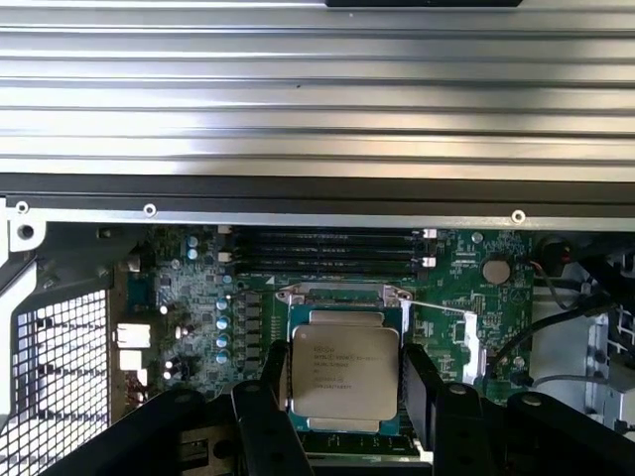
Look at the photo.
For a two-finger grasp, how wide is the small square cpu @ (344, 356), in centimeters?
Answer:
3.9
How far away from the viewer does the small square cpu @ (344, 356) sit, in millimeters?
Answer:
144
